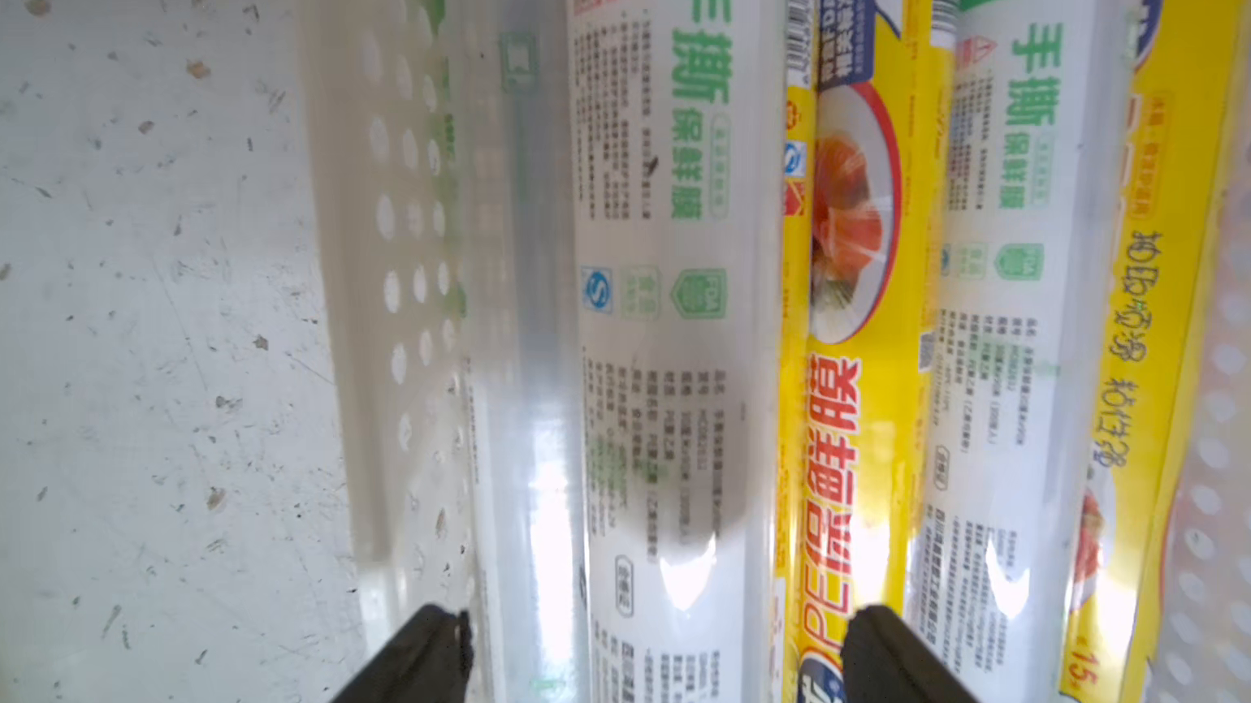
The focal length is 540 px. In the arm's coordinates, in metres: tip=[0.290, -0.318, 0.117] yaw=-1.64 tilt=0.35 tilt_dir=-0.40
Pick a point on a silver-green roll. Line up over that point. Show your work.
Silver-green roll: pixel (664, 261)
Spot straight below the gripper: (644, 562)
Gap right in the picture ~ 0.004 m
Gap up in the picture ~ 0.060 m
Picture right, in the arm's axes = (cos(yaw), sin(yaw)) = (cos(-1.64), sin(-1.64)) = (-0.069, -0.998)
Picture up, in the arm's axes = (-sin(yaw), cos(yaw)) = (0.998, -0.069)
Move = gap right * picture right + gap up * picture up = 0.004 * (-0.069, -0.998) + 0.060 * (0.998, -0.069) = (0.060, -0.008) m
Goal = tip + move = (0.290, -0.318) + (0.060, -0.008) = (0.350, -0.326) m
Length of the move = sqrt(0.060**2 + (-0.008)**2) = 0.061 m
Lined up to begin with (within 0.02 m)? 0.061 >= 0.02, so no
